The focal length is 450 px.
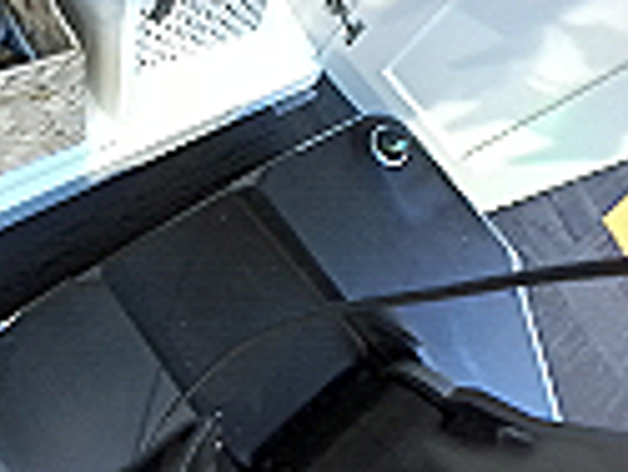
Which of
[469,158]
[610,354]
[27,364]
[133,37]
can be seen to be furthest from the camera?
[610,354]

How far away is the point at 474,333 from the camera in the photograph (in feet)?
1.77

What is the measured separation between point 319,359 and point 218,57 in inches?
20.73

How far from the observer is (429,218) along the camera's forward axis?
579 millimetres

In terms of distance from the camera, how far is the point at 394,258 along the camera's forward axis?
540 millimetres

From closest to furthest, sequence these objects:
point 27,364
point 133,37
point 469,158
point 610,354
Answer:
1. point 27,364
2. point 133,37
3. point 469,158
4. point 610,354

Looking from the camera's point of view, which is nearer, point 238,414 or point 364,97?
point 238,414

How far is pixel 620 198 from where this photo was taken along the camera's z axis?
1.26m

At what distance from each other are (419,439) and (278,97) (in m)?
0.66

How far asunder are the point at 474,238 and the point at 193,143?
0.48m

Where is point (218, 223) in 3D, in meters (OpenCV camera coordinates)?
(-0.113, -0.015, 0.524)

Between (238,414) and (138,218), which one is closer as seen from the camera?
(238,414)

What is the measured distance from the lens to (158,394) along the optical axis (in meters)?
0.39

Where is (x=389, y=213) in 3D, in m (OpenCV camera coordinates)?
(0.090, -0.027, 0.560)

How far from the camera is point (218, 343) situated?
0.46 metres

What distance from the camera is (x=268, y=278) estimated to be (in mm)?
511

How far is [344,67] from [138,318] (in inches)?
23.33

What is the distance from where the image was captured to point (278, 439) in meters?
0.44

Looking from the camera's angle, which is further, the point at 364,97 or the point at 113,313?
the point at 364,97

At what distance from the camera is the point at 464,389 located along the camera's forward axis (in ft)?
1.28

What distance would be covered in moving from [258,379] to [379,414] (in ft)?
0.43

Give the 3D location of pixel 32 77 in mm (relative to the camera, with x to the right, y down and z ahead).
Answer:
(-280, -158, 427)

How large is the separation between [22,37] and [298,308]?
1.582 ft
